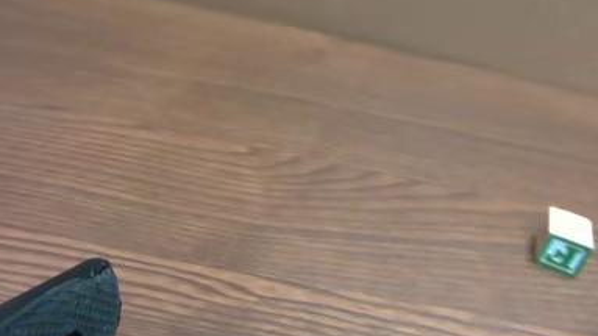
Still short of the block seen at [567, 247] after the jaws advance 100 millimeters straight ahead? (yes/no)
Yes

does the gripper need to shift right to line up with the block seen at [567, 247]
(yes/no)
Yes

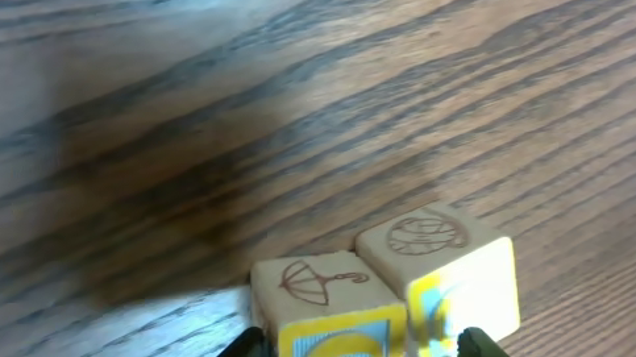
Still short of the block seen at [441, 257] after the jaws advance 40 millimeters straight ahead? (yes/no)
No

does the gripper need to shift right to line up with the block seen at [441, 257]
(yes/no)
Yes

